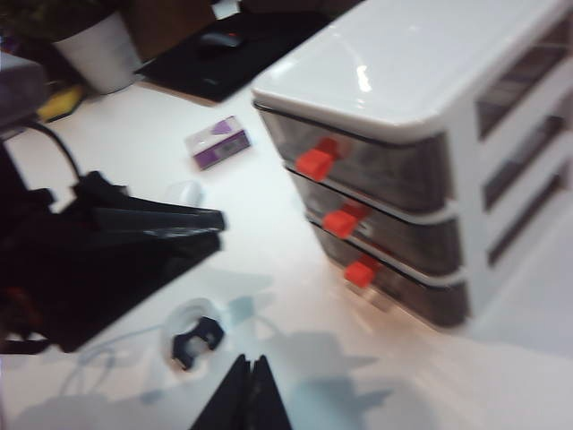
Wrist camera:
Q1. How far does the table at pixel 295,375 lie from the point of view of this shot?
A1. It's about 27.7 cm away.

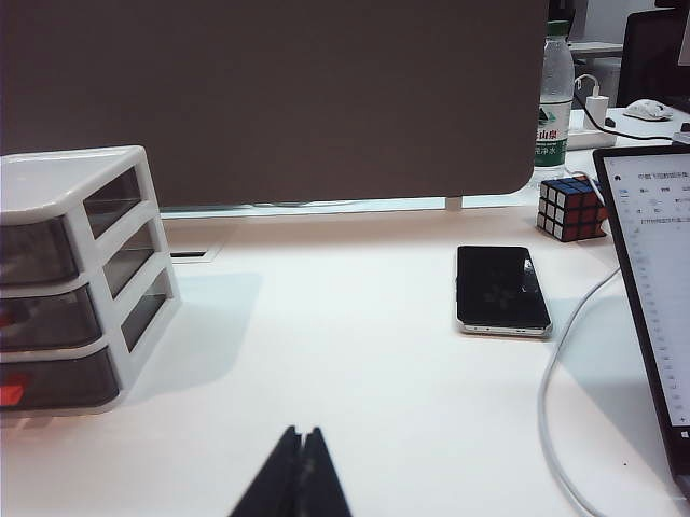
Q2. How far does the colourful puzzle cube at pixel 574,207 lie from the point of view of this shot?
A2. It's about 54.8 cm away.

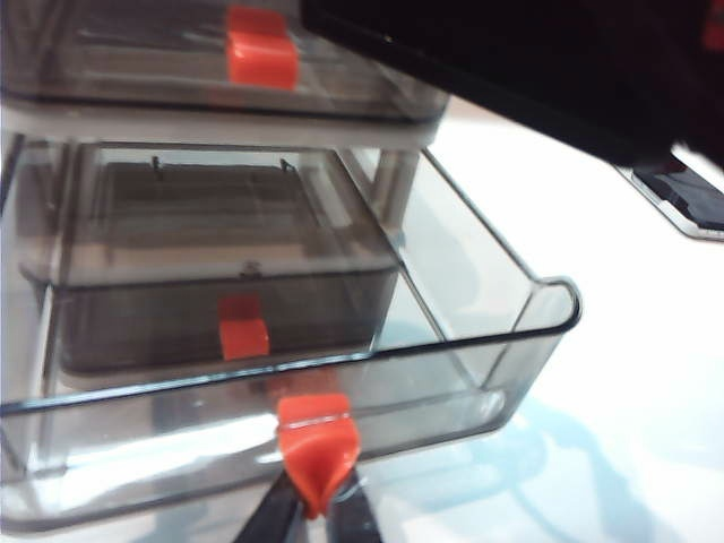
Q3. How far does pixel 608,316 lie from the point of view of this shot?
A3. It's about 27.7 cm away.

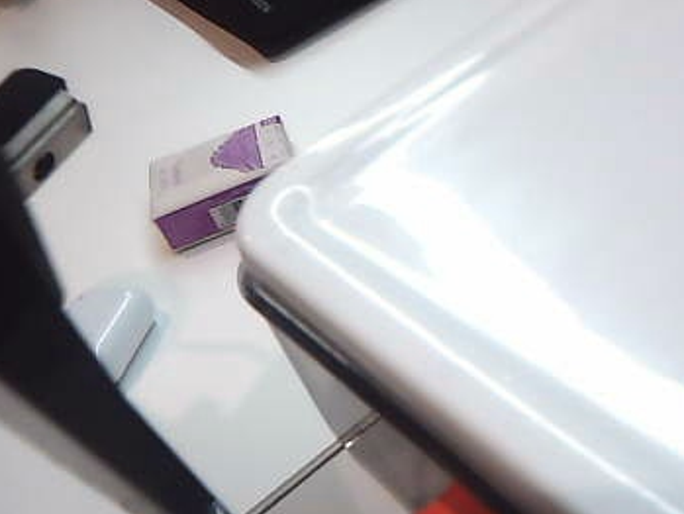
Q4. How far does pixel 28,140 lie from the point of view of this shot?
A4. It's about 17.6 cm away.

